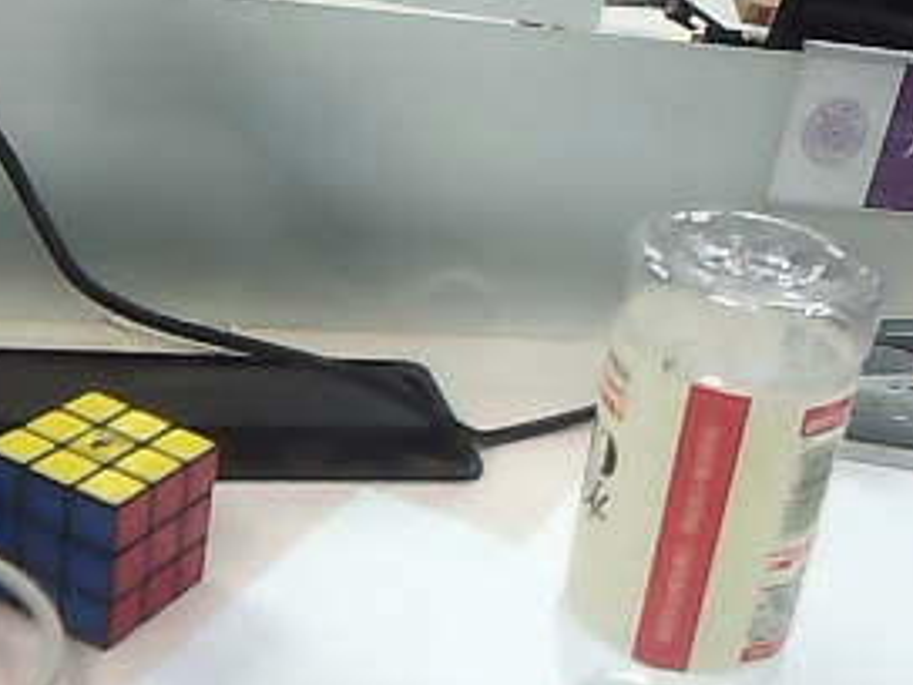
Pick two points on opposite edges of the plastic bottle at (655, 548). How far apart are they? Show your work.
Real size: about 5.8 cm
Opposite edges: (579, 527), (796, 587)
Size in pixels = sqrt((796 - 579)^2 + (587 - 527)^2) = 225 px
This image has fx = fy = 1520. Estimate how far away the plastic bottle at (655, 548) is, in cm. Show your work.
Distance from the camera = focal length * real size / size in pixels = 1520 * 5.8 / 225 = 39.2 cm
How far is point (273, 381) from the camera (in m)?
0.691
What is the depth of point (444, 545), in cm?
61.0
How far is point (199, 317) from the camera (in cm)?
76.2
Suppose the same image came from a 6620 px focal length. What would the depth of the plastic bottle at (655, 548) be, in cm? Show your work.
Distance from the camera = focal length * real size / size in pixels = 6620 * 5.8 / 225 = 170.6 cm
